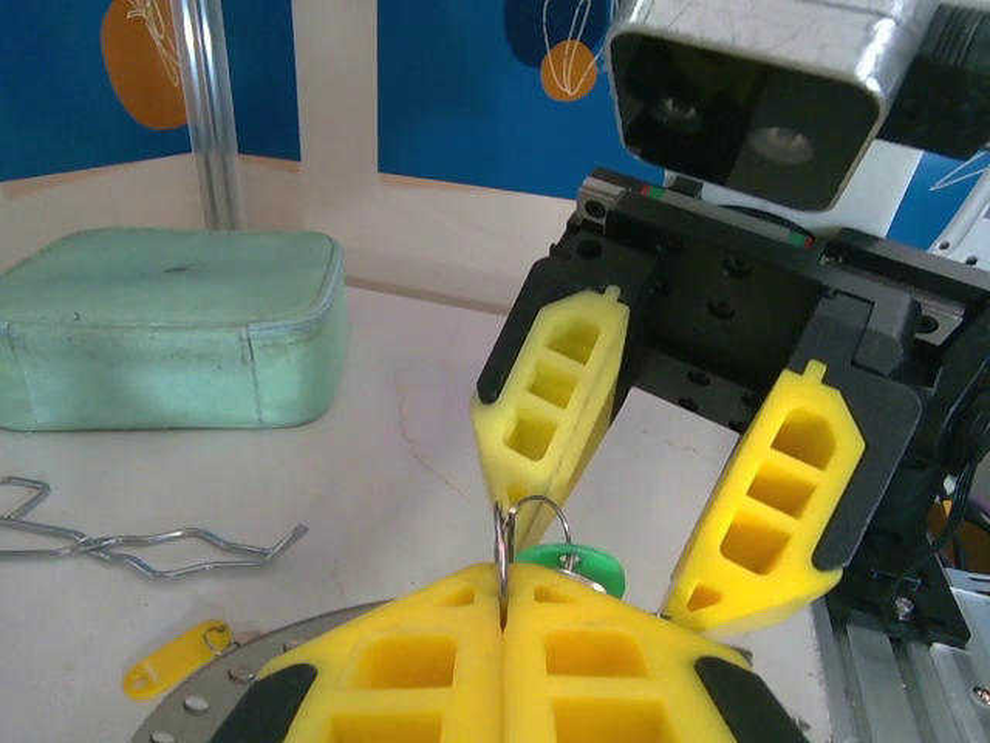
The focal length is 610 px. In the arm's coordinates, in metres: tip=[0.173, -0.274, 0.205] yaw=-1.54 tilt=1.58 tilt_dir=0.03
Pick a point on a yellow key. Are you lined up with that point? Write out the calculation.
Yellow key: pixel (178, 658)
Going straight down, the gripper lands: below the image
Error right in the image ≈ -0.144 m
Error up in the image ≈ 0.131 m
Image right, in the arm's axes = (cos(yaw), sin(yaw)) = (cos(-1.54), sin(-1.54)) = (0.031, -1.000)
Image up, in the arm's axes = (-sin(yaw), cos(yaw)) = (1.000, 0.031)
Move = error right * image right + error up * image up = -0.144 * (0.031, -1.000) + 0.131 * (1.000, 0.031) = (0.127, 0.148) m
Target = tip + move = (0.173, -0.274) + (0.127, 0.148) = (0.300, -0.126) m
Distance to move = sqrt(0.127^2 + 0.148^2) = 0.195 m
Lined up (within 0.02 m)? 0.195 >= 0.02, so no
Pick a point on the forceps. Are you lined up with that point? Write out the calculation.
Forceps: pixel (139, 540)
Going straight down, the gripper lands: below the image
Error right in the image ≈ -0.202 m
Error up in the image ≈ 0.206 m
Image right, in the arm's axes = (cos(yaw), sin(yaw)) = (cos(-1.54), sin(-1.54)) = (0.031, -1.000)
Image up, in the arm's axes = (-sin(yaw), cos(yaw)) = (1.000, 0.031)
Move = error right * image right + error up * image up = -0.202 * (0.031, -1.000) + 0.206 * (1.000, 0.031) = (0.200, 0.208) m
Target = tip + move = (0.173, -0.274) + (0.200, 0.208) = (0.373, -0.066) m
Distance to move = sqrt(0.200^2 + 0.208^2) = 0.289 m
Lined up (within 0.02 m)? 0.289 >= 0.02, so no
